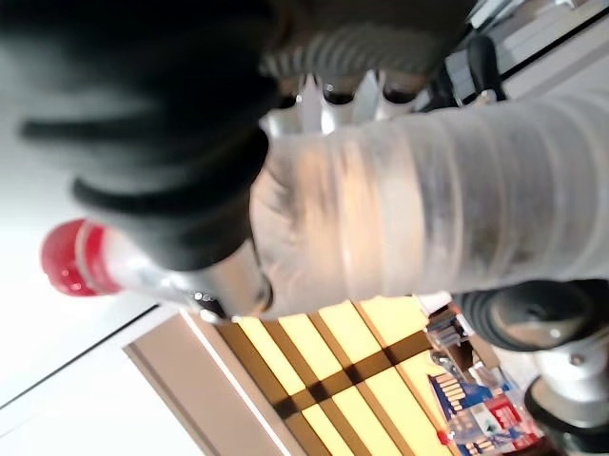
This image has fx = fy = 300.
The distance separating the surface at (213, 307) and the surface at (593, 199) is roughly 0.135m.
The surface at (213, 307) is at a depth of 0.094m.
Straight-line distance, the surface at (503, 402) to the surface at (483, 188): 0.877m.
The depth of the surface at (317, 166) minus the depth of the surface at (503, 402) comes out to -0.632m.
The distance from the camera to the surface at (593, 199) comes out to 0.105m.
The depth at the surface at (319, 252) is 0.110m.
